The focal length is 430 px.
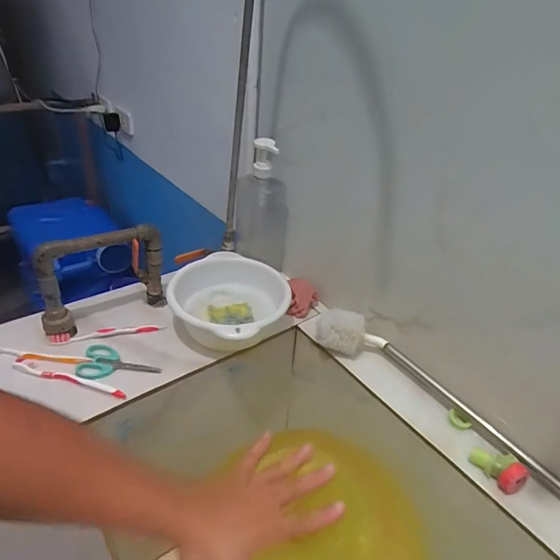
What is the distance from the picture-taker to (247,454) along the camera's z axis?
493 mm

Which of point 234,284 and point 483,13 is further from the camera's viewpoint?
point 234,284

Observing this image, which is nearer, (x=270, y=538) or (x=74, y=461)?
(x=74, y=461)

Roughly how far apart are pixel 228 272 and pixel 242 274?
0.083ft

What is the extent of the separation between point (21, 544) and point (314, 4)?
0.798 metres

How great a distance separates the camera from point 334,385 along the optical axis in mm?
861

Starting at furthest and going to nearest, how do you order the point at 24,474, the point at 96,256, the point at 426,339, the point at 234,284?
the point at 96,256, the point at 234,284, the point at 426,339, the point at 24,474

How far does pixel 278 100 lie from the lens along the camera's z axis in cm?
78.8

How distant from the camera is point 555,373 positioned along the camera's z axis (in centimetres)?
55.1

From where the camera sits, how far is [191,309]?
74.8 centimetres

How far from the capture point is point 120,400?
614mm

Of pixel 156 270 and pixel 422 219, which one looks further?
pixel 156 270

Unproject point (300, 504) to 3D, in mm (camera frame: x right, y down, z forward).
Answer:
(22, 235, 448)

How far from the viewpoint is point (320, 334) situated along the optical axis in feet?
2.350

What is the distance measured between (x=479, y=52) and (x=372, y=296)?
38.5cm

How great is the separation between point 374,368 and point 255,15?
63.8 centimetres

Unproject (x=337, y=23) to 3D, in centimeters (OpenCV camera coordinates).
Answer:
(8.7, -38.4, 64.2)

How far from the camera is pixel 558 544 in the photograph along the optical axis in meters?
0.507

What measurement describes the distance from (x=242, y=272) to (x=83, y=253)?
2.774ft

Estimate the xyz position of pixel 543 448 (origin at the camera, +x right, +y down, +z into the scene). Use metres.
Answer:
(0.351, 0.223, 0.569)

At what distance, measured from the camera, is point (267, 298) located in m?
0.840

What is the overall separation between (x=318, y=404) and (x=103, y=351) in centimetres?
42.4

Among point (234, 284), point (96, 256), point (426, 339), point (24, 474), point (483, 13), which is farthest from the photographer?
point (96, 256)
